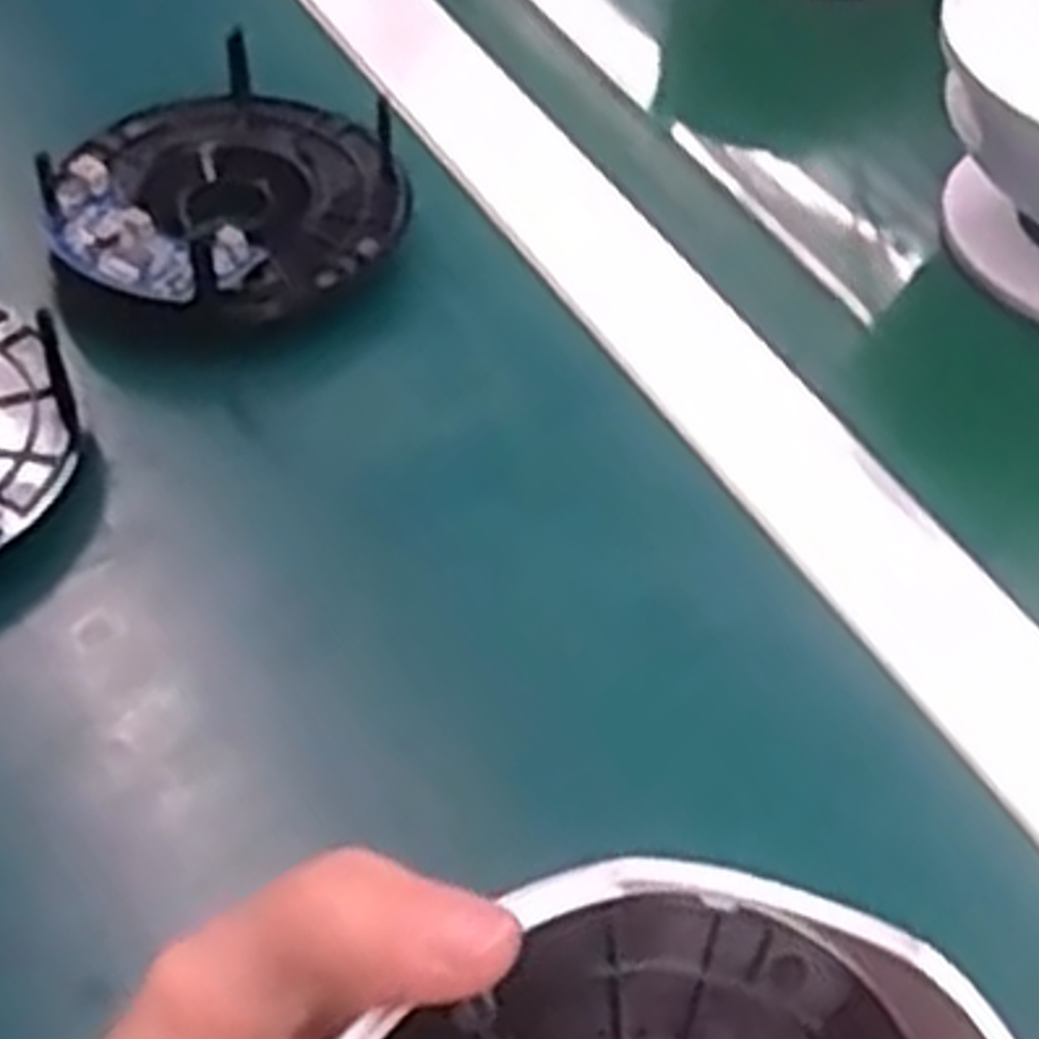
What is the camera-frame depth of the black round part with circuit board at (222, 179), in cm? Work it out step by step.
Opposite edges: (37, 179), (408, 179)
Physical size parallel to the image plane ≈ 10.9 cm
Size in the image = 408 − 37 = 371 px
Focal length ≈ 1720 px
Distance from the camera = focal length × physical size ÷ size in the image = 1720 × 10.9 ÷ 371 = 50.5 cm
